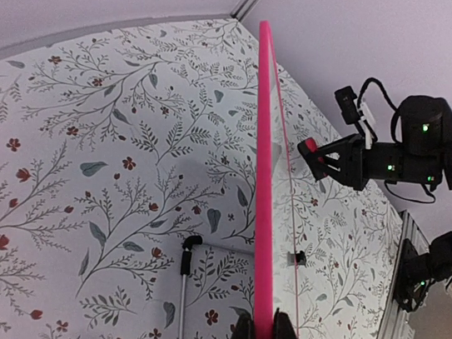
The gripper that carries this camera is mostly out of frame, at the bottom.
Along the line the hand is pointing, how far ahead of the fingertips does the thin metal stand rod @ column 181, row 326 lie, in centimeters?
10.8 centimeters
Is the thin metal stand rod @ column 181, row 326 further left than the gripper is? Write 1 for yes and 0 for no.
1
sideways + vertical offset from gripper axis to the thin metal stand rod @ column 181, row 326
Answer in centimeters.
left: 8.4 centimeters, then down: 16.2 centimeters
